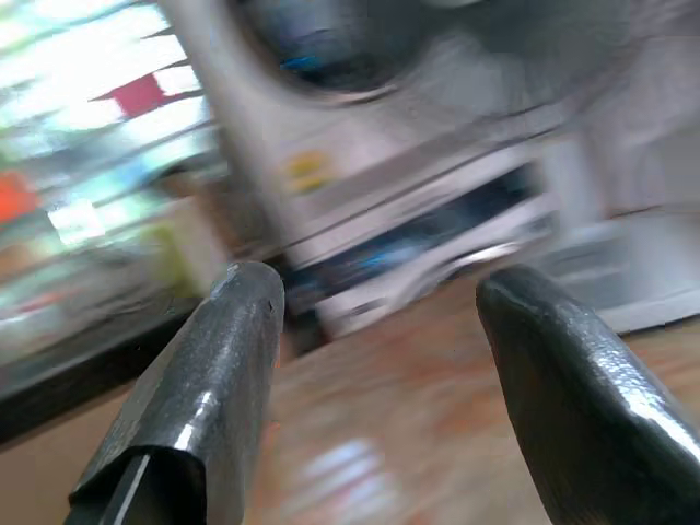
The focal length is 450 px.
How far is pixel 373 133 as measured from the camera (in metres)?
0.857

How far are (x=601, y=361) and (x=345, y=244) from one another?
832 mm

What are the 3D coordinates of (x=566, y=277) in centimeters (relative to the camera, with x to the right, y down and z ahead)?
(23.5, 1.4, 49.0)

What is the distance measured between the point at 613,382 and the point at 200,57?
886 millimetres

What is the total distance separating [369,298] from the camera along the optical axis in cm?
90.3

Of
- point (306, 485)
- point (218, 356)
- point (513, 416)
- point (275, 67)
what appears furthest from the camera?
point (275, 67)

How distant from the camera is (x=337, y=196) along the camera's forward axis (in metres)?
0.871

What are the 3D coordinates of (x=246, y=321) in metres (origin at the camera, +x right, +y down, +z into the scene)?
(-0.018, 0.009, 0.074)

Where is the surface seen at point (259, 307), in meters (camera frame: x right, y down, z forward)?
(-0.018, 0.008, 0.080)

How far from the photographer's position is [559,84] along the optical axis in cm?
46.8

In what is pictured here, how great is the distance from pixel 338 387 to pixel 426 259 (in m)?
0.404

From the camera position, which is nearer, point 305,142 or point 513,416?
point 513,416

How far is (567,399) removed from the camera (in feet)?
0.218

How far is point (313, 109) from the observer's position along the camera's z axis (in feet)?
2.726

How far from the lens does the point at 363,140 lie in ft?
2.809

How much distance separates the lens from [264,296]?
0.084 meters

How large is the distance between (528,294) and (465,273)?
2.770ft

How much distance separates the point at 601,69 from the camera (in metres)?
0.437

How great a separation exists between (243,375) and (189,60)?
950mm

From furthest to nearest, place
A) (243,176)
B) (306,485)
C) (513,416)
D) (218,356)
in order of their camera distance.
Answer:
(243,176)
(306,485)
(513,416)
(218,356)

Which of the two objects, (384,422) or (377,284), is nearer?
(384,422)

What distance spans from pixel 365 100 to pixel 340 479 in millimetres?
668

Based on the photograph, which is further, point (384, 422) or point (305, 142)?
point (305, 142)
